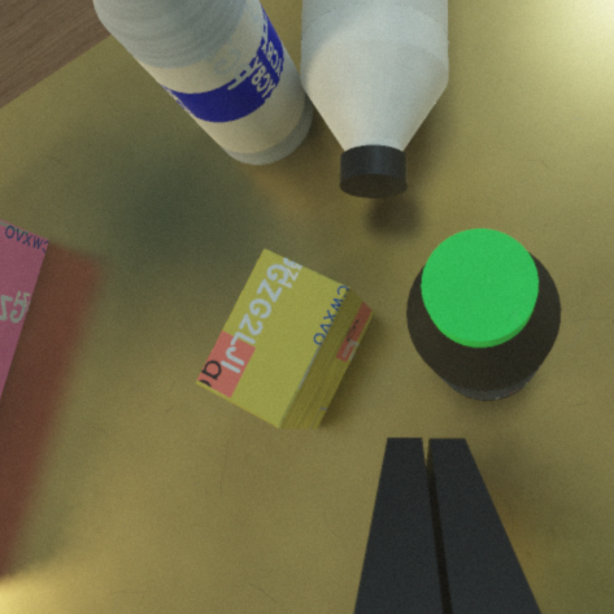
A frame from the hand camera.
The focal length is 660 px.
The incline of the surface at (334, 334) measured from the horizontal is 89 deg.
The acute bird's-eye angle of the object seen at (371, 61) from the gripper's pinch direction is 90 deg.
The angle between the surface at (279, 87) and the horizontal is 90 deg.
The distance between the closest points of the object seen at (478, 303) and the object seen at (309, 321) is 3 cm.
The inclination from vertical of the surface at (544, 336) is 23 deg.
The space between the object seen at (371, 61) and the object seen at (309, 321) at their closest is 4 cm.
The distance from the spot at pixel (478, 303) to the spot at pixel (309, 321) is 10 cm.
